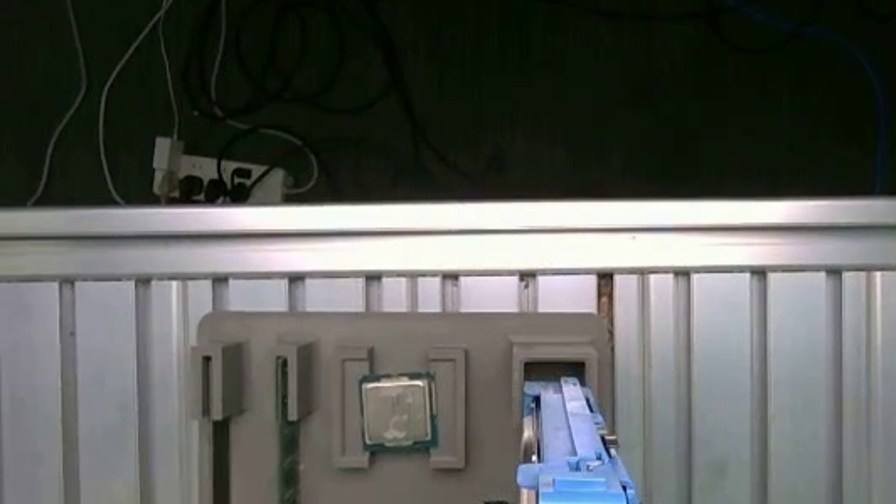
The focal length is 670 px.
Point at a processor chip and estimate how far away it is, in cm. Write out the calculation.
Location: (398, 402)
Opposite edges: (362, 412), (435, 412)
Span in the image = 435 - 362 = 73 px
Actual span ≈ 3.5 cm
Depth = focal length × actual span / span in the image = 670 × 3.5 / 73 = 32.1 cm
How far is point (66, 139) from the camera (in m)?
1.179
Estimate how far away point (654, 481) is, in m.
0.346
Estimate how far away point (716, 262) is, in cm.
34.6
